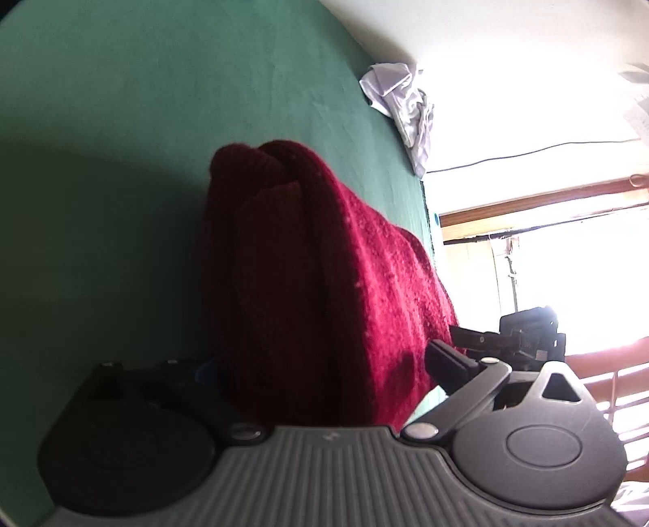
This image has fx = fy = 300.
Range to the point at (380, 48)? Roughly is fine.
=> ~47 centimeters
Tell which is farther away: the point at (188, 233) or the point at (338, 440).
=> the point at (188, 233)
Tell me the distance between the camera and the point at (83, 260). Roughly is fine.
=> ~9 centimeters
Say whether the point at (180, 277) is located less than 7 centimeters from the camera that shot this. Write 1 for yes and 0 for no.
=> 0
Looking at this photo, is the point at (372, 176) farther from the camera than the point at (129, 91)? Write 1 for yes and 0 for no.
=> 1
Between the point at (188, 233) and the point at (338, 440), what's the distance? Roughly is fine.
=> ~12 centimeters
